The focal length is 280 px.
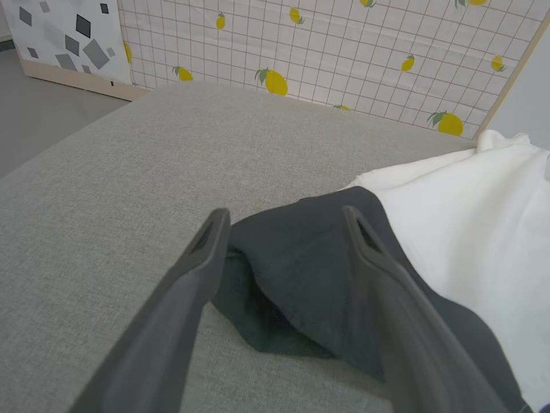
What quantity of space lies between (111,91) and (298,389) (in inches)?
49.04

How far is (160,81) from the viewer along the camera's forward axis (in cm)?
98.5

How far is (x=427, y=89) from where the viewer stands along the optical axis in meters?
0.821

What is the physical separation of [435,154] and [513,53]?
67.2 cm

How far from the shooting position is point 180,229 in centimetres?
21.4

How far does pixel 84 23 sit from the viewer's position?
91.4cm

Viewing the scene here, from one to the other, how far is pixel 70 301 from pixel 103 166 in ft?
0.456

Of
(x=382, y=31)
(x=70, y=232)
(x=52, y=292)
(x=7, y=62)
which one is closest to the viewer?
(x=52, y=292)

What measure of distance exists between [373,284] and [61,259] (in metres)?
0.207

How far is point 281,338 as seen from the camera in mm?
166

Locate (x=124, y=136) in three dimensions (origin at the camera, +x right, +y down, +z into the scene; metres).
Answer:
(-0.168, -0.078, 0.306)

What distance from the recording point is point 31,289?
0.568 ft

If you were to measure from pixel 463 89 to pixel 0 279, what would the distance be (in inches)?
41.07

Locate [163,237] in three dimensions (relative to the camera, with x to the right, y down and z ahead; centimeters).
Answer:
(-8.3, 2.2, 20.9)

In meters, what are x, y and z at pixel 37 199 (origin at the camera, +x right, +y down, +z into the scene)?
(-0.199, -0.005, 0.227)

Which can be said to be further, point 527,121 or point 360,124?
point 527,121

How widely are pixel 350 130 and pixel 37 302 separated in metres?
0.358

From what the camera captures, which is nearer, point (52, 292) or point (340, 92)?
point (52, 292)

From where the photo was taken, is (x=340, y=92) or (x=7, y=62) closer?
(x=340, y=92)

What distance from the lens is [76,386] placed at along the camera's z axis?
0.477 ft

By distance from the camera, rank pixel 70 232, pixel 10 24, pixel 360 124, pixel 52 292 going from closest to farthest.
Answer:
pixel 52 292 < pixel 70 232 < pixel 360 124 < pixel 10 24

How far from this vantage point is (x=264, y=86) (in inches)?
36.19

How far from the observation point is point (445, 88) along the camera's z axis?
2.650 feet
